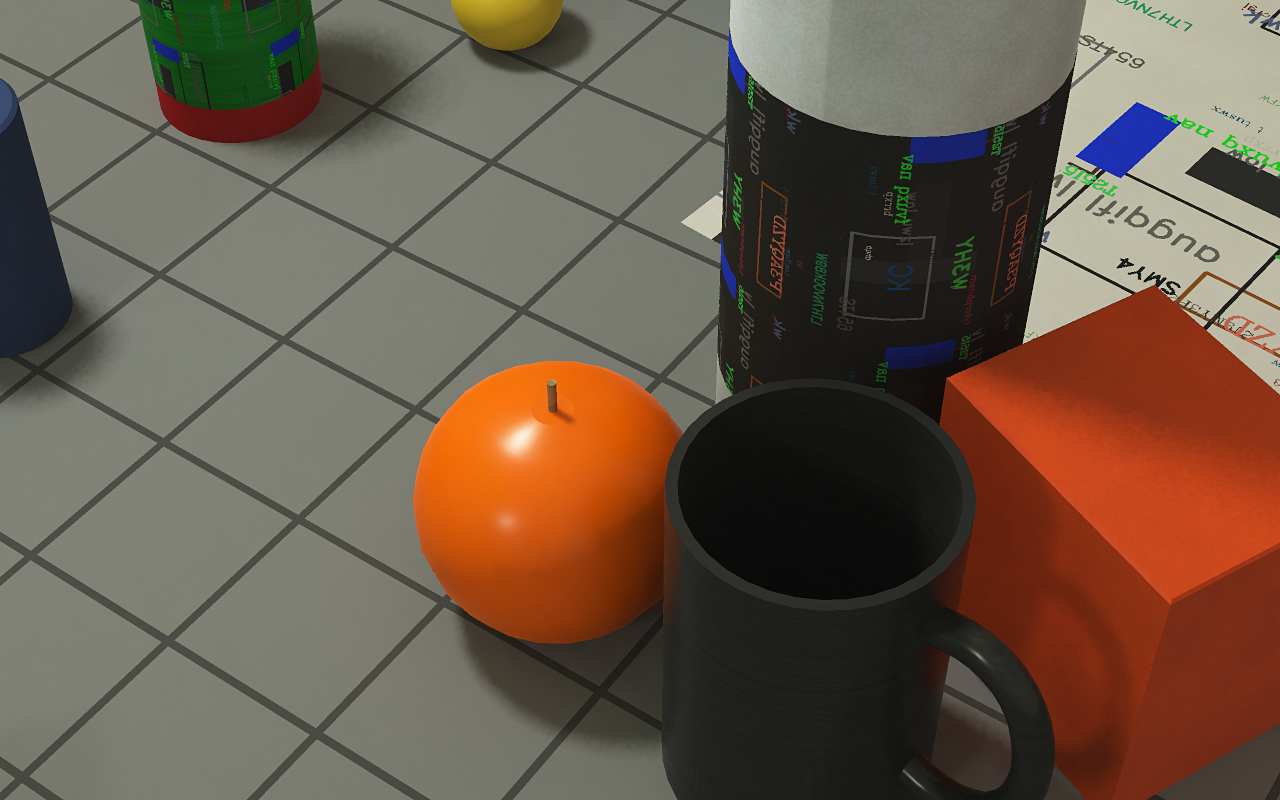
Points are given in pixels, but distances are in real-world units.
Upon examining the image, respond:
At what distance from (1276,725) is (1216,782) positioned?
2.6 cm

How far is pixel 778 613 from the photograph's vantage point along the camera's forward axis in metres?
0.451

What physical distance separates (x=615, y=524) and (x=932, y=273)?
0.341ft

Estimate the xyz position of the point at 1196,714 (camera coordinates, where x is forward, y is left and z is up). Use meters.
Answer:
(0.515, -0.142, -0.080)

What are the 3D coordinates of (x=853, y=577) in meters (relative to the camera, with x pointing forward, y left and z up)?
(0.542, -0.057, -0.048)

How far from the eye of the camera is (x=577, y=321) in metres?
0.664

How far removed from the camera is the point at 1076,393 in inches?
20.12

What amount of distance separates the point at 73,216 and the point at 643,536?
279mm

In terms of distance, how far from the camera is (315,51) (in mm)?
735

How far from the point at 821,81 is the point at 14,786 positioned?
0.282m

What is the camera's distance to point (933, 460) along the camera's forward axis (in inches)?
19.26

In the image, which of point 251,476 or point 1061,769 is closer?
point 1061,769

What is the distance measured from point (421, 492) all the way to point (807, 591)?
0.108 metres

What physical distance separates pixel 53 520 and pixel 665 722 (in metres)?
0.203

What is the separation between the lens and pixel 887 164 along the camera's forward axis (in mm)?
490

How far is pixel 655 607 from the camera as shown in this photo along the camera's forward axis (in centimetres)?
58.1

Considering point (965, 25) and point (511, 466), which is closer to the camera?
point (965, 25)

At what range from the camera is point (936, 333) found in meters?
0.532

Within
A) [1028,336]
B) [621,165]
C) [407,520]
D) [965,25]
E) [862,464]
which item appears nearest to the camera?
[965,25]

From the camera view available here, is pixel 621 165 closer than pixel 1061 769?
No

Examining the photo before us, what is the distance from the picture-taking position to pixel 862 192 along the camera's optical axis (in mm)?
498

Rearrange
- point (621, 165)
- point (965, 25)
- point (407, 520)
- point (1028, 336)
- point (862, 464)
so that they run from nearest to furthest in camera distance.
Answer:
point (965, 25)
point (862, 464)
point (407, 520)
point (1028, 336)
point (621, 165)

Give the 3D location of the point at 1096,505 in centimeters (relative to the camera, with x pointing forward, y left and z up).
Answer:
(48.5, -10.9, -2.5)
